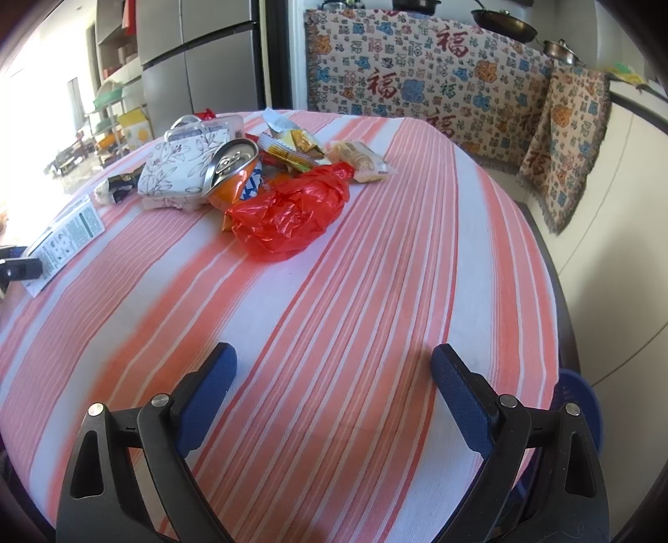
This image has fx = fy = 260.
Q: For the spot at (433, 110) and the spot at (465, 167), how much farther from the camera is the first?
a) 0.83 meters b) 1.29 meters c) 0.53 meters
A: c
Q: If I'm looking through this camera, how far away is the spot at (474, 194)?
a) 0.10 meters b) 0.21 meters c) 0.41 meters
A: b
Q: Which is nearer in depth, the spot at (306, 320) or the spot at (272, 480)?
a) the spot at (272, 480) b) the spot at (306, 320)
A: a
